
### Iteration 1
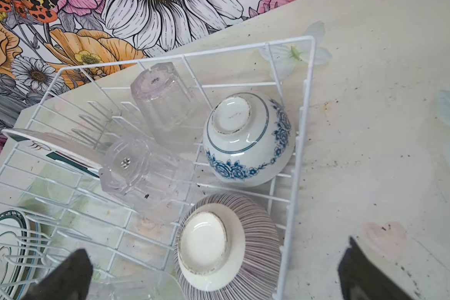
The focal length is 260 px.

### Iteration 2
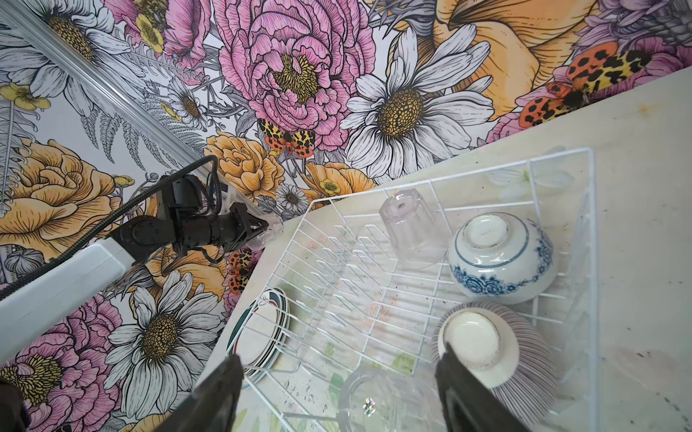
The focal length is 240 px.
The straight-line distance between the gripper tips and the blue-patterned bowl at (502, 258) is 24.2 centimeters.
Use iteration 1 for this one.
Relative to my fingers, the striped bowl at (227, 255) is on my right.
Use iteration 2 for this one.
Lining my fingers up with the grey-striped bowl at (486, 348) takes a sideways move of 13.3 centimeters to the right.
